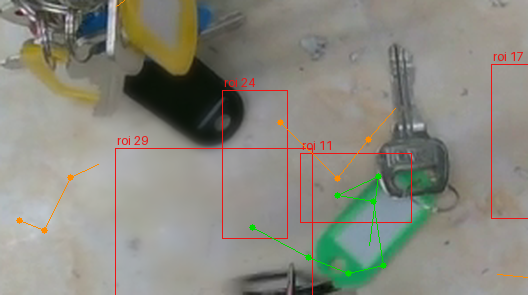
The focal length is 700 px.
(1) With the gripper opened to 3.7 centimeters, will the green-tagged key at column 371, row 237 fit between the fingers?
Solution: Yes.
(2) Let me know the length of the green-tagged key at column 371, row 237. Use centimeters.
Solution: 3.7
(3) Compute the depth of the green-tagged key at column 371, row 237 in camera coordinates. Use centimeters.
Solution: 23.6
